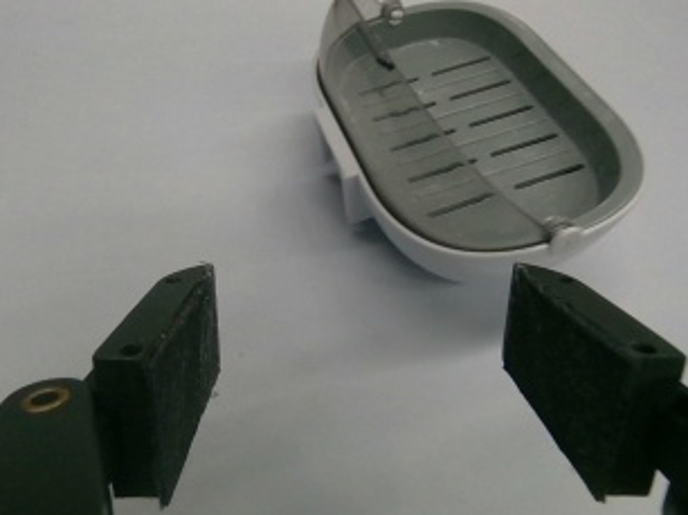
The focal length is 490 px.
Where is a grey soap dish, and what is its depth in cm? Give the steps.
Location: (486, 151)
Edges: (327, 140), (632, 140)
Size in pixels = 632 - 327 = 305 px
True size: about 9.8 cm
Depth = focal length * true size / size in pixels = 490 * 9.8 / 305 = 15.7 cm
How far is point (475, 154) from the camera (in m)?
0.173
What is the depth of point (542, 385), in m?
0.088
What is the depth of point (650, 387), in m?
0.068
